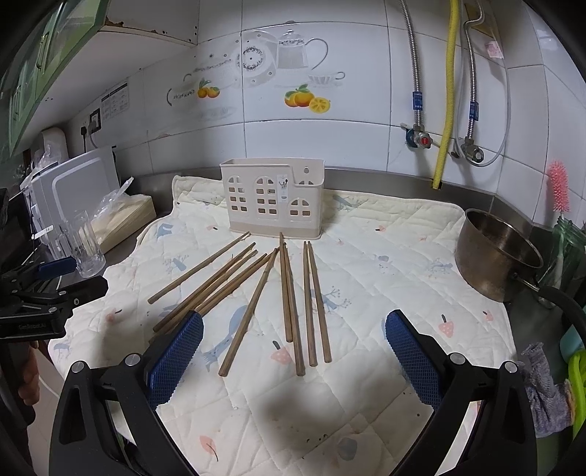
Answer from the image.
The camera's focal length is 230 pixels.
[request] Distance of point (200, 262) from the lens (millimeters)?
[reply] 372
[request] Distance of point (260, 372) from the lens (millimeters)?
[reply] 204
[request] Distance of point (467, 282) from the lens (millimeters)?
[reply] 298
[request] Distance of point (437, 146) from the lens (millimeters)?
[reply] 393
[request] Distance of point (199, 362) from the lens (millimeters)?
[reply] 211
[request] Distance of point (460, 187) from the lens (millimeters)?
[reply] 404
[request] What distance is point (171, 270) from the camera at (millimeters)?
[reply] 351
